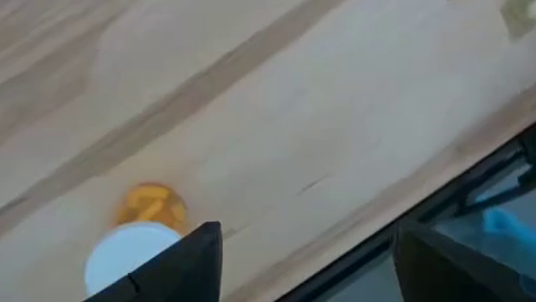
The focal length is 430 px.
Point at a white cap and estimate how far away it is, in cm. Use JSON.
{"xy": [137, 240], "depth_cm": 17.2}
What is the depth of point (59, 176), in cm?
22.2
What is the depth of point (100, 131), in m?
0.219
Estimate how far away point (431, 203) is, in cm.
27.1
